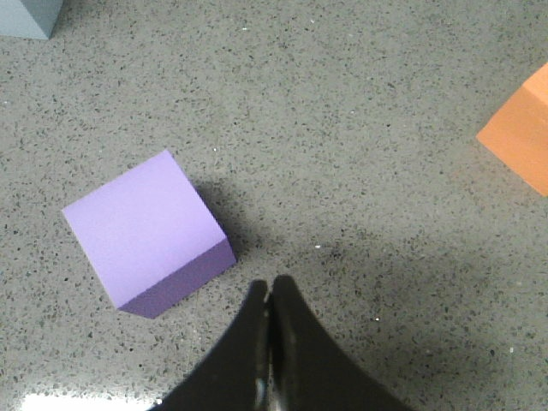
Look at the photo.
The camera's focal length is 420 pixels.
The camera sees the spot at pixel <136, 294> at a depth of 19.9 cm.
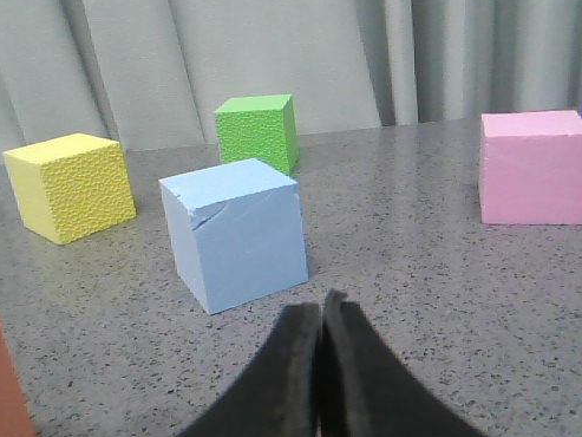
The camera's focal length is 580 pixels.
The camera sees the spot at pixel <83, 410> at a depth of 24.9 cm.
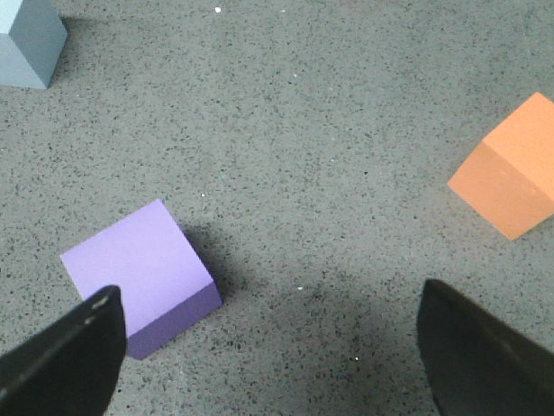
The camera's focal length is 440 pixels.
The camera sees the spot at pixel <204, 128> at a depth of 34.4 cm.
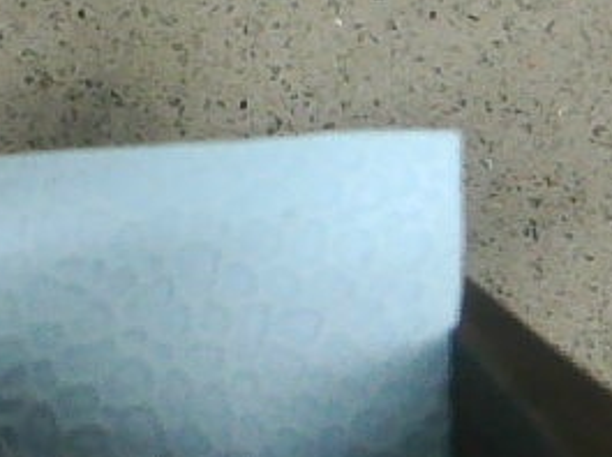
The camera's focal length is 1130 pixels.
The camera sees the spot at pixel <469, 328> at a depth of 10.6 cm.
